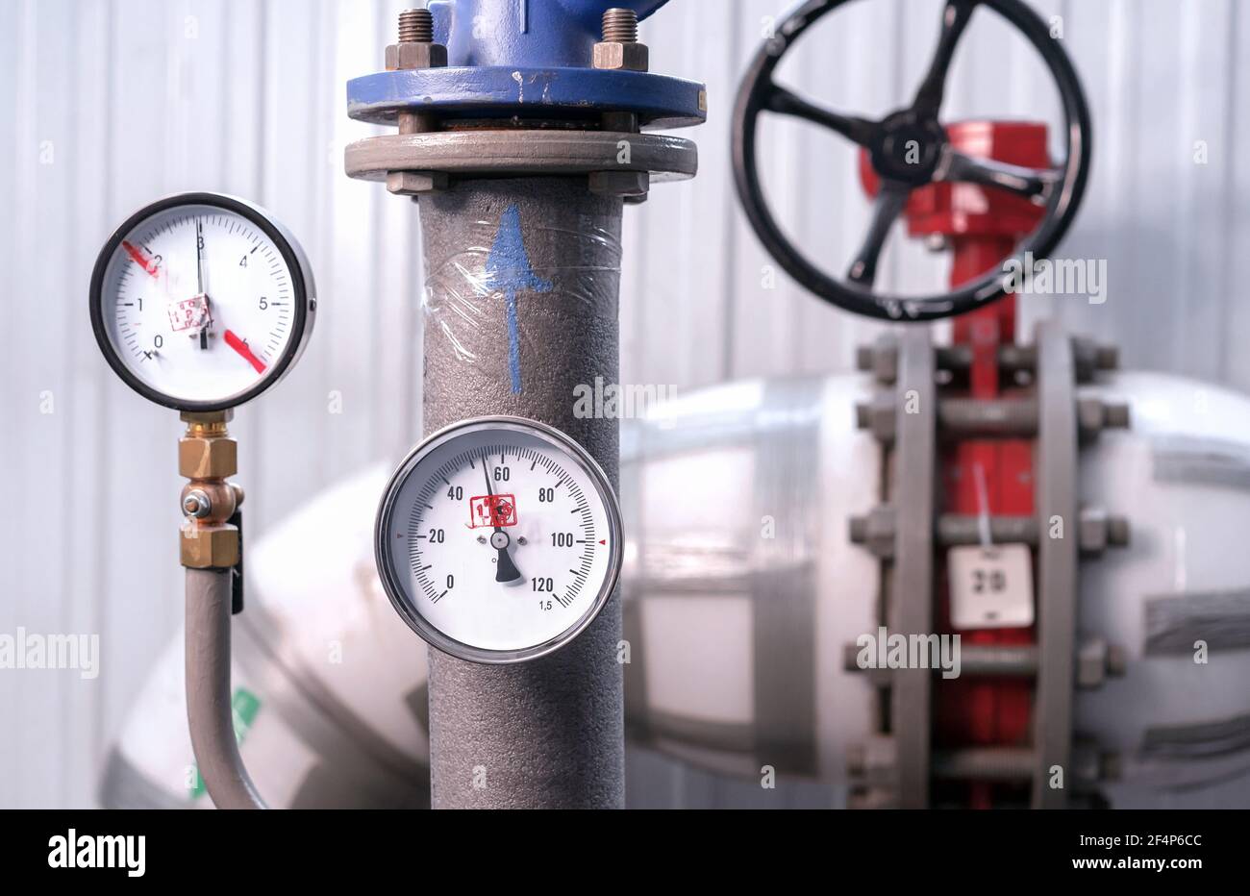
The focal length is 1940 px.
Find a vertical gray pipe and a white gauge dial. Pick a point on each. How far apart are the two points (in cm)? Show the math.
Vertical gray pipe: at (475, 378), depth ≈ 85.9 cm
White gauge dial: at (498, 540), depth ≈ 83.6 cm
Difference in the image plane ≈ 7.2 cm
Depth difference = 85.9 - 83.6 = 2.3 cm
Distance = √(difference in the image plane² + depth difference²) = √(7.2² + 2.3²) = 7.6 cm
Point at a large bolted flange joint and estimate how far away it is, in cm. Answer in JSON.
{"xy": [523, 112], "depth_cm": 84.1}
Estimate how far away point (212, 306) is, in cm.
90.7
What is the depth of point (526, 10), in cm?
85.6
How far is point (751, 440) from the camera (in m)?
1.243
